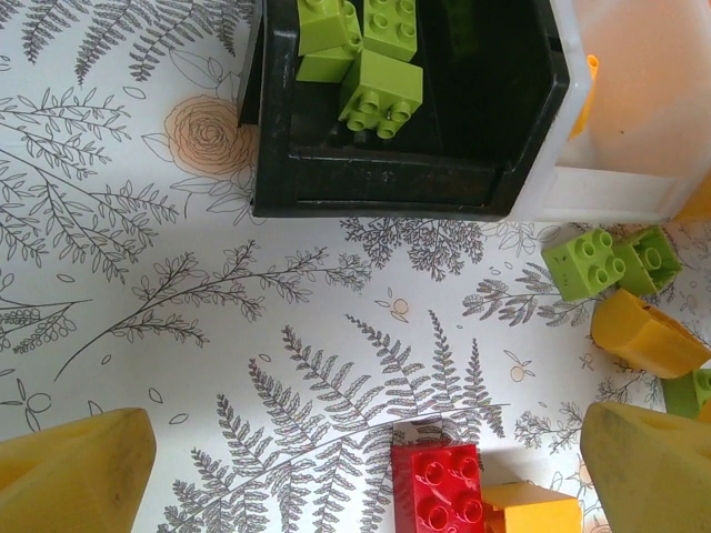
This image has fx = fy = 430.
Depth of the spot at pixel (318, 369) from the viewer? 0.186 m
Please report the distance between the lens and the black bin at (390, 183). 0.178 m
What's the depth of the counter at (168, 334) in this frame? 0.168 m
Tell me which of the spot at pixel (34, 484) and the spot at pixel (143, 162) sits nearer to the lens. The spot at pixel (34, 484)
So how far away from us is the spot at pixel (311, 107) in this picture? 0.212 m
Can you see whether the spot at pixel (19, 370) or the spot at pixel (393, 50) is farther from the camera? The spot at pixel (393, 50)
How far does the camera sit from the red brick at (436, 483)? 0.169 m
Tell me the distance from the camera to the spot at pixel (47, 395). 0.149 m
